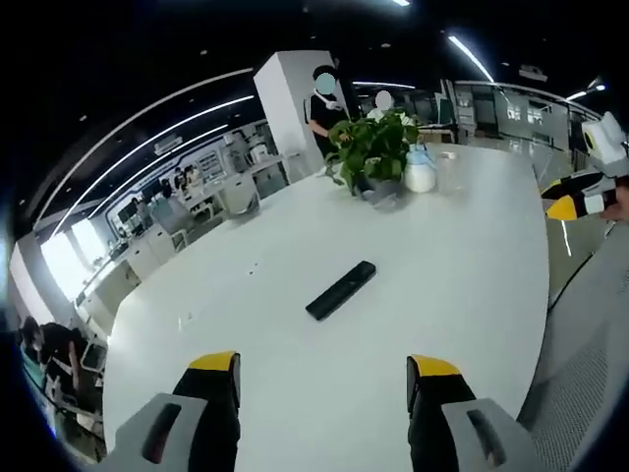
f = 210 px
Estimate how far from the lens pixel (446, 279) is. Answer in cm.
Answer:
About 31.7cm.
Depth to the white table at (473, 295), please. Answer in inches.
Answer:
About 10.7in.
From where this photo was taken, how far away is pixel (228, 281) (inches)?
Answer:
About 19.9in.
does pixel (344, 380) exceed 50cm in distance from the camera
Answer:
No.
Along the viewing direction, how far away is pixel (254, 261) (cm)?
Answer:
About 54.8cm.
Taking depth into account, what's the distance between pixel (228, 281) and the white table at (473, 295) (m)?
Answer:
About 0.550m.
